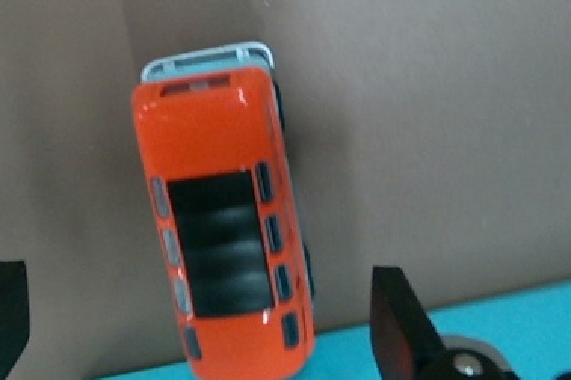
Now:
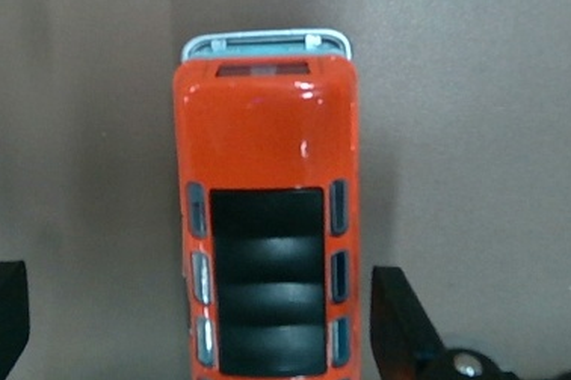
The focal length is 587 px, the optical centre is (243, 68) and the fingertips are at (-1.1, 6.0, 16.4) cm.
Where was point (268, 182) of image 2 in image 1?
[209, 170]
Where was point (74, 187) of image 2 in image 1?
[75, 192]
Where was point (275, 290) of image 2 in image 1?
[228, 250]
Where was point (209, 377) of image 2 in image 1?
[189, 323]
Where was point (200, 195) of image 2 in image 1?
[160, 186]
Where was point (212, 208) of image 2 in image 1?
[170, 195]
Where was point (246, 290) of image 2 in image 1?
[206, 252]
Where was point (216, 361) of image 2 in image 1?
[191, 308]
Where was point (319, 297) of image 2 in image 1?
[261, 251]
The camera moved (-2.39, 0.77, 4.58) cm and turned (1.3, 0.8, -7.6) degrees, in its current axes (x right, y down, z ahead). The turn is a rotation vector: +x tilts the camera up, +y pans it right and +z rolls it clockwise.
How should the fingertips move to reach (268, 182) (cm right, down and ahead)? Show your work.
Match in image 1: (209, 170)
Lens distortion: small
With the camera's turn undone = (209, 170) rotated by (-1.3, -0.8, 7.6) degrees = (186, 178)
Parallax in x = 186 - 268 = -82 px
Pixels from centre = 186 - 243 = -57 px
Depth = (focal length * move right - pixels from centre * move ahead) / parallax = (587 * (-2.39) - (-57) * 4.58) / (-82) = (-1402.93 - (-261.06)) / (-82) = -1141.87 / (-82) = 13.9 cm
Right of the camera = (x - centre x) * depth / focal length = (268 - 243) * 13.9 / 587 = 0.6 cm
Down from the camera = (y - centre y) * depth / focal length = (182 - 68) * 13.9 / 587 = 2.7 cm
Offset = (right, down, depth) - fingertips = (0.6, 2.7, 13.9) - (-1.1, 6.0, 16.4) = (1.7, -3.3, -2.5) cm
Would closing now pinch that exact spot? no
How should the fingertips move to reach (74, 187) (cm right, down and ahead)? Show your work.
Match in image 1: (75, 192)
Lens distortion: small
With the camera's turn undone = (75, 192) rotated by (-1.3, -0.8, 7.6) degrees = (49, 182)
Parallax in x = 49 - 74 = -25 px
Pixels from centre = 49 - 243 = -194 px
Depth = (focal length * move right - pixels from centre * move ahead) / parallax = (587 * (-2.39) - (-194) * 4.58) / (-25) = (-1402.93 - (-888.52)) / (-25) = -514.41 / (-25) = 20.6 cm
Right of the camera = (x - centre x) * depth / focal length = (74 - 243) * 20.6 / 587 = -5.9 cm
Down from the camera = (y - centre y) * depth / focal length = (187 - 68) * 20.6 / 587 = 4.2 cm
Offset = (right, down, depth) - fingertips = (-5.9, 4.2, 20.6) - (-1.1, 6.0, 16.4) = (-4.8, -1.8, 4.2) cm
Would closing now pinch that exact spot? no
